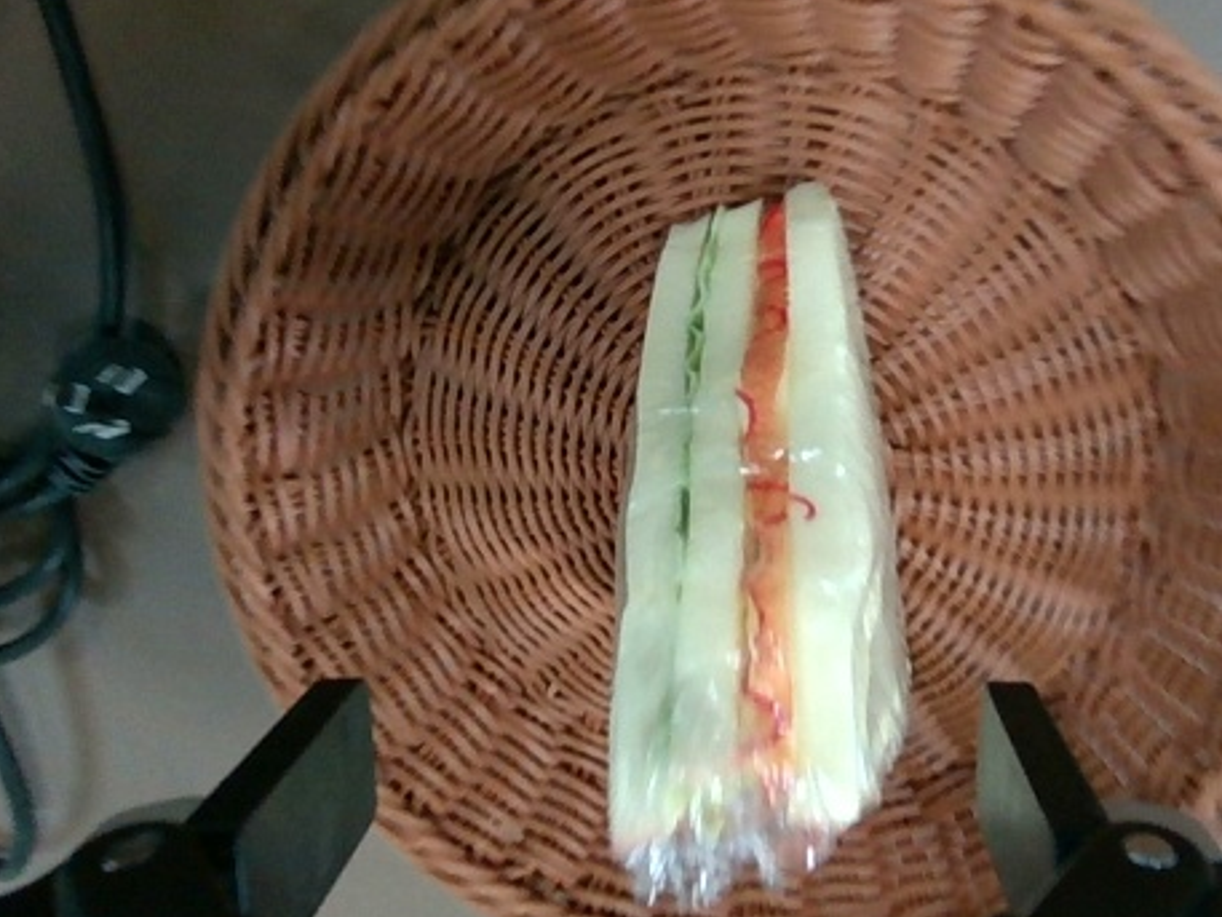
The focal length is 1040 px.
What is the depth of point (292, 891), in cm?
12.3
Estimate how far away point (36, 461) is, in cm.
32.8
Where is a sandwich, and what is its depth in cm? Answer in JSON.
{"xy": [755, 552], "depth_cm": 21.0}
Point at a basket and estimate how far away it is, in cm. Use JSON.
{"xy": [434, 244], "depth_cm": 29.2}
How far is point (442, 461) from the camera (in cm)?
30.9
